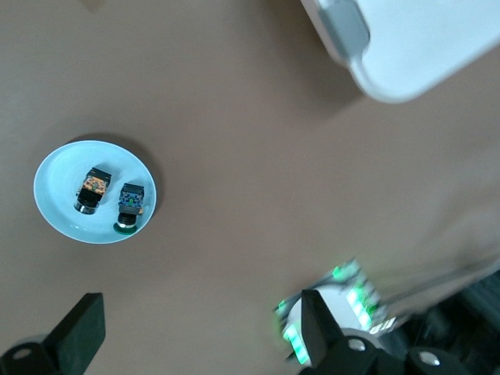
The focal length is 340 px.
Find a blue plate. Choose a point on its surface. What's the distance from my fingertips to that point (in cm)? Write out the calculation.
Where the fingertips would meet: at (205, 297), depth ≈ 16.4 cm
Blue plate: at (61, 174), depth ≈ 52.1 cm
Forward = object depth - fingertip depth = 52.1 - 16.4 = 35.7 cm
Right of the fingertips ≈ -24.7 cm
Down from the fingertips ≈ -5.8 cm
Distance = √(forward² + right² + down²) = √(35.7² + (-24.7)² + (-5.8)²) = 43.8 cm
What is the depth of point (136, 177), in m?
0.539
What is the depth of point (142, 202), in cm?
53.2
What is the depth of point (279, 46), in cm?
48.6
